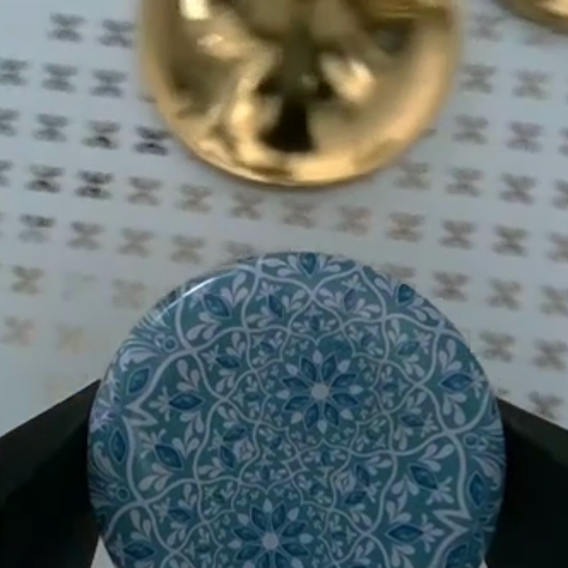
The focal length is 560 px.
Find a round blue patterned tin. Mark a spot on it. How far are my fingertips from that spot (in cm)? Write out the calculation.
Where the fingertips would meet: at (280, 407), depth ≈ 11.0 cm
Round blue patterned tin: at (298, 449), depth ≈ 8.5 cm
Ahead = object depth − fingertip depth = 8.5 − 11.0 = -2.5 cm
Right of the fingertips ≈ 0.0 cm
Down from the fingertips ≈ 0.2 cm
Distance = √(ahead² + right² + down²) = √((-2.5)² + 0.0² + 0.2²) = 2.5 cm
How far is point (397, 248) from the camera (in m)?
0.123
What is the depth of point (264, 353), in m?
0.084
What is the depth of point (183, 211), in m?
0.125
